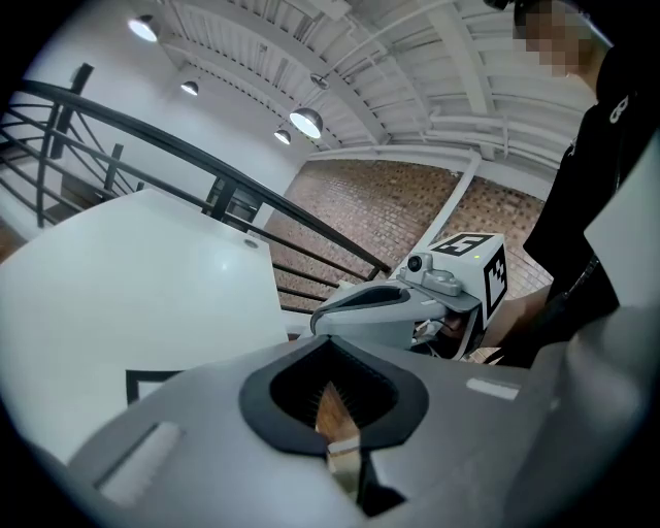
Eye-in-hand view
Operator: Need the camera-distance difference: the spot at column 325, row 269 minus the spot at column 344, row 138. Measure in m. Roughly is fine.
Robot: -0.9 metres
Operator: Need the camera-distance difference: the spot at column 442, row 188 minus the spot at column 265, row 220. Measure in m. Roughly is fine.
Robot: -4.1 metres
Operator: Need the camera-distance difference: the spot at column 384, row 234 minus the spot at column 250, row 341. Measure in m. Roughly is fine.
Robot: 1.5 metres
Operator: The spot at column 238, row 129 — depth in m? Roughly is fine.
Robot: 3.2 metres
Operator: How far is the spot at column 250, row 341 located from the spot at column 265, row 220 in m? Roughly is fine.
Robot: 6.0 metres
